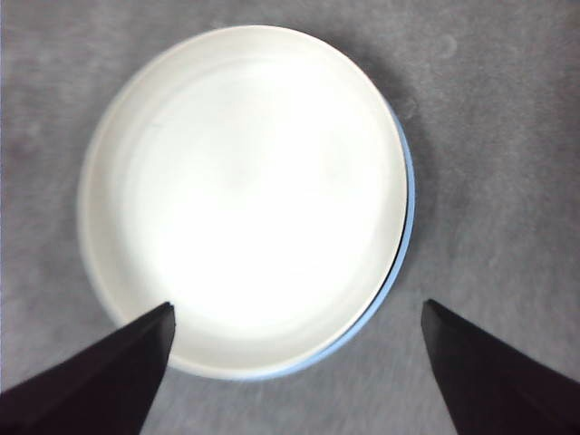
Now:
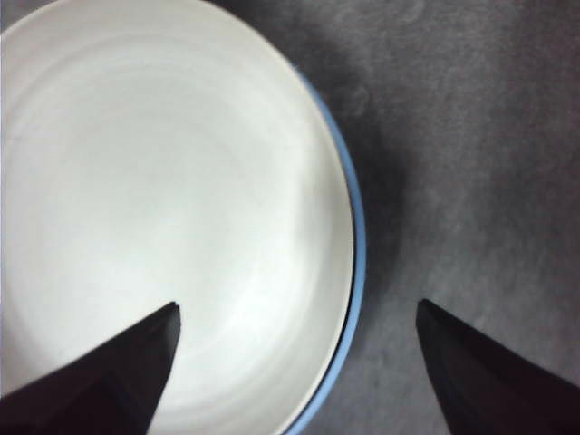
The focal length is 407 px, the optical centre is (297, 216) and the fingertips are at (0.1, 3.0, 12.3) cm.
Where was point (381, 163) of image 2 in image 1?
[424, 151]
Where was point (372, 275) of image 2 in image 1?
[414, 229]
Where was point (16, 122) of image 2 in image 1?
[159, 114]
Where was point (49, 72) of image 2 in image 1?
[189, 81]
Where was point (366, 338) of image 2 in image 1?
[408, 275]
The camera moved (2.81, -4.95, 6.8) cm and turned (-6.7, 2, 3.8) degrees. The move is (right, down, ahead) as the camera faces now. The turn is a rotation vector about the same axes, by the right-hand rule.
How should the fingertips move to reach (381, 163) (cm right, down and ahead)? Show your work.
Same point in image 1: (424, 151)
Lens distortion: small
Without the rotation = (424, 151) rotated by (6.7, -2, -3.8) degrees = (406, 94)
Shift in y = 94 - 163 = -69 px
Pixels from centre = 94 - 216 = -122 px
Depth = (focal length * move down - pixels from centre * move ahead) / shift = (407 * (-4.95) - (-122) * 6.8) / (-69) = (-2014.65 - (-829.6)) / (-69) = -1185.05 / (-69) = 17.2 cm
Right of the camera = (x - centre x) * depth / focal length = (381 - 297) * 17.2 / 407 = 3.5 cm
Down from the camera = (y - centre y) * depth / focal length = (163 - 216) * 17.2 / 407 = -2.2 cm
Offset = (right, down, depth) - fingertips = (3.5, -2.2, 17.2) - (0.1, 3.0, 12.3) = (3.4, -5.2, 4.9) cm
Between the fingers? no
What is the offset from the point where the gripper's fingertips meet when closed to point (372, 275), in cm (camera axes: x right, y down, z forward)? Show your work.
Same point in image 1: (414, 229)
Lens distortion: small
Without the rotation = (414, 229) rotated by (6.7, -2, -3.8) degrees = (398, 174)
Shift in y = 174 - 275 = -101 px
Pixels from centre = 174 - 216 = -42 px
Depth = (focal length * move down - pixels from centre * move ahead) / shift = (407 * (-4.95) - (-42) * 6.8) / (-101) = (-2014.65 - (-285.6)) / (-101) = -1729.05 / (-101) = 17.1 cm
Right of the camera = (x - centre x) * depth / focal length = (372 - 297) * 17.1 / 407 = 3.2 cm
Down from the camera = (y - centre y) * depth / focal length = (275 - 216) * 17.1 / 407 = 2.5 cm
Offset = (right, down, depth) - fingertips = (3.2, 2.5, 17.1) - (0.1, 3.0, 12.3) = (3.1, -0.5, 4.8) cm
Between the fingers? no
